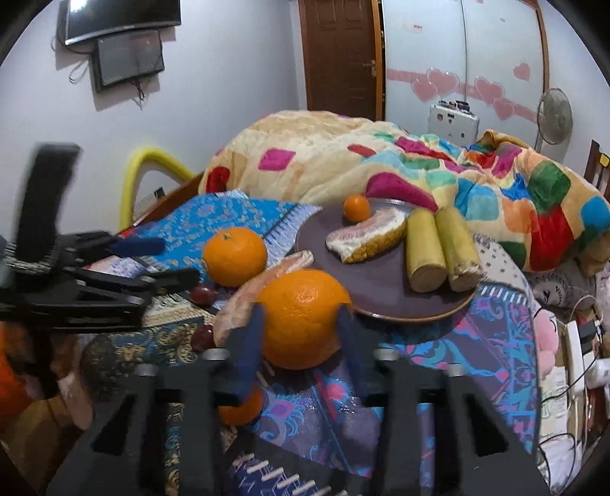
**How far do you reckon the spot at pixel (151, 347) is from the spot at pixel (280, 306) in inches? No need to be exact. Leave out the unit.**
5

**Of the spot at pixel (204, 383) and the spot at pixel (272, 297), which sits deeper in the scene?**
spot at pixel (272, 297)

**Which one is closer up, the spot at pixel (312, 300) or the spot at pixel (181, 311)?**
spot at pixel (312, 300)

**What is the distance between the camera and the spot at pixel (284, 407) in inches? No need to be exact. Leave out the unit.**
5

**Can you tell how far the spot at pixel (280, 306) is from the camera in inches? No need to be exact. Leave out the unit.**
5

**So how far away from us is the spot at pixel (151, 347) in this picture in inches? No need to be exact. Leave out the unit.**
7

